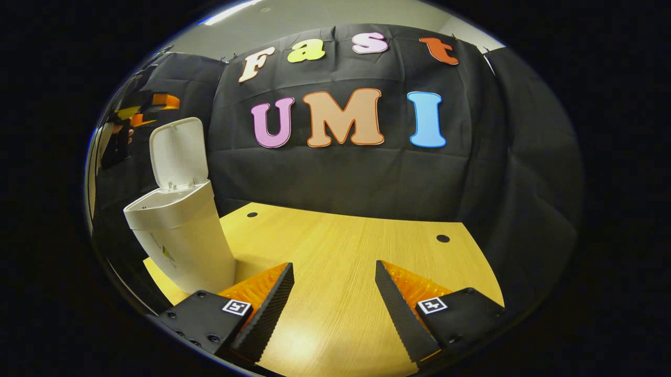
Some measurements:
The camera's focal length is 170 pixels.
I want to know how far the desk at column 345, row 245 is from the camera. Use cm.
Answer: 53.3 cm.
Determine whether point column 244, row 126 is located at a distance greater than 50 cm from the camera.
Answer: Yes.
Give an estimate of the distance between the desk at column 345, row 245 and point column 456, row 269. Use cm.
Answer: 36.0 cm.
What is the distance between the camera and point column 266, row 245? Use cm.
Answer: 53.1 cm.
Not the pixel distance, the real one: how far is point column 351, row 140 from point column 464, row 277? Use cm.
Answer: 69.4 cm.
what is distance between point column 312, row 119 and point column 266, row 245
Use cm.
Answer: 62.7 cm.
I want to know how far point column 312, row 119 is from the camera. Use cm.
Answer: 68.8 cm.
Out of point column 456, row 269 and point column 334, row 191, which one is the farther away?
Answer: Point column 334, row 191.
